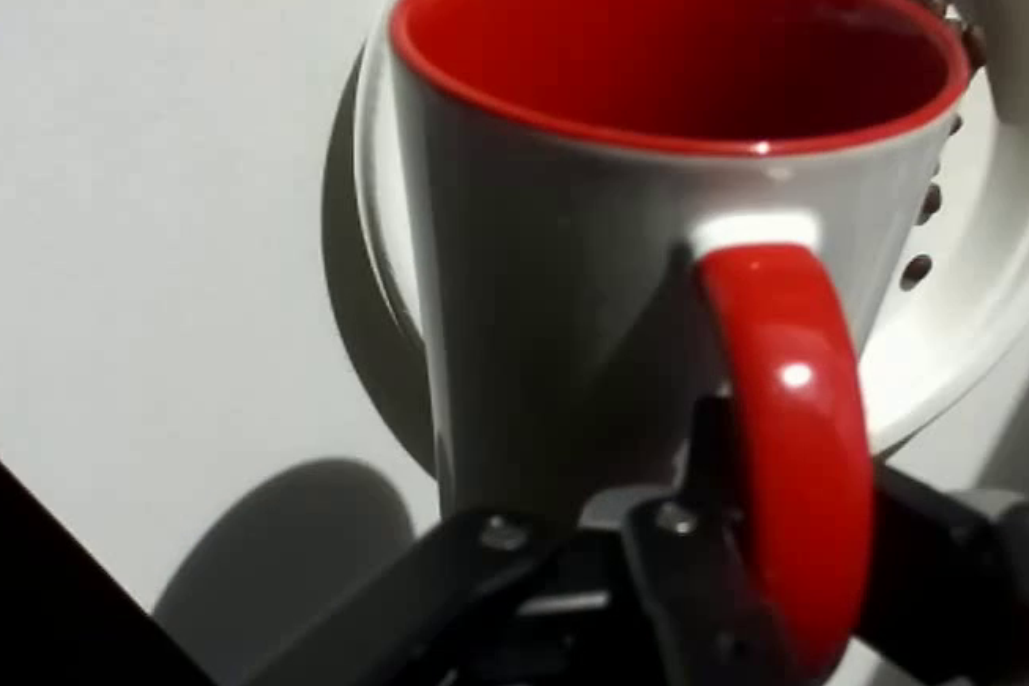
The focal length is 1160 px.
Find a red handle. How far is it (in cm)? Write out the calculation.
Position in the image: (809, 495)
Opposite edges: (743, 466), (868, 445)
Size in the image = sqrt((868 - 743)^2 + (466 - 445)^2) = 127 px
Real size: about 1.4 cm
Depth = focal length * real size / size in the image = 1160 * 1.4 / 127 = 12.8 cm
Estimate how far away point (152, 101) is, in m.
0.310
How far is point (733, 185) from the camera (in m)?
0.133
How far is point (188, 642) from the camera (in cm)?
37.5
